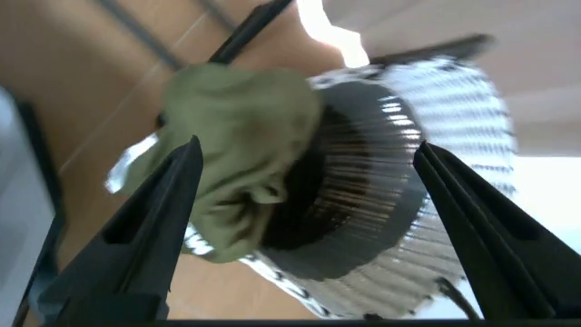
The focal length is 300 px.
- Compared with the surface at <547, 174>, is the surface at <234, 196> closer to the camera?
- yes
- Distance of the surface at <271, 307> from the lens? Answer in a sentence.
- The distance between the lens and the surface at <271, 307> is 735 mm.
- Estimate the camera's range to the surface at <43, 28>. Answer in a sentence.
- From the lens, the surface at <43, 28> is about 520 mm away.
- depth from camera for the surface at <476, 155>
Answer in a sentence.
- From the lens, the surface at <476, 155> is about 534 mm away.
